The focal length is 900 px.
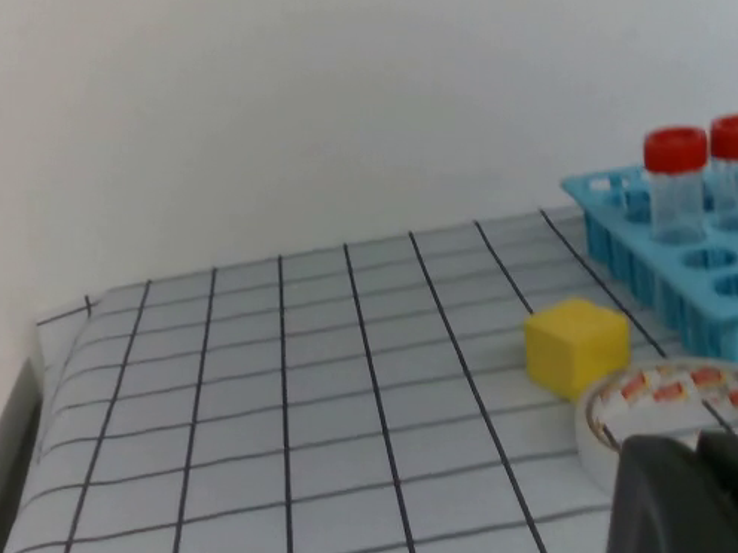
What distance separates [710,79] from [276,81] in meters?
0.316

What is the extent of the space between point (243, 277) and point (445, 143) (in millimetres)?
185

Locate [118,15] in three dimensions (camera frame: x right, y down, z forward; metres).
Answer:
(-0.176, -0.183, 0.631)

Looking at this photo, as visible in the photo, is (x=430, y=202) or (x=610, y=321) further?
(x=430, y=202)

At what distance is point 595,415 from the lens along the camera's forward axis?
0.431 metres

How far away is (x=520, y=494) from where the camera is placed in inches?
16.06

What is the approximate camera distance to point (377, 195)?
70.1 cm

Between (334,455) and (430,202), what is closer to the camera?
(334,455)

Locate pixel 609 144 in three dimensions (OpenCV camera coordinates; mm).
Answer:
(180, -99, 687)

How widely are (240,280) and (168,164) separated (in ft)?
0.337

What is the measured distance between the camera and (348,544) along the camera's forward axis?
0.392m

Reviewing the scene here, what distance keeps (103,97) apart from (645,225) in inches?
15.18

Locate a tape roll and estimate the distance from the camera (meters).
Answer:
[694, 409], 0.449 meters

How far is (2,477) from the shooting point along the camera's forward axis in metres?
0.607

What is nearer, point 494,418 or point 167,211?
point 494,418

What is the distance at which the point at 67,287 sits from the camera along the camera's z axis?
711 mm

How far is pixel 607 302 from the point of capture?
0.567m

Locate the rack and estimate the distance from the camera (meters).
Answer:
[634,240], 0.510 meters

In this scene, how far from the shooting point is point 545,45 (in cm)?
65.4
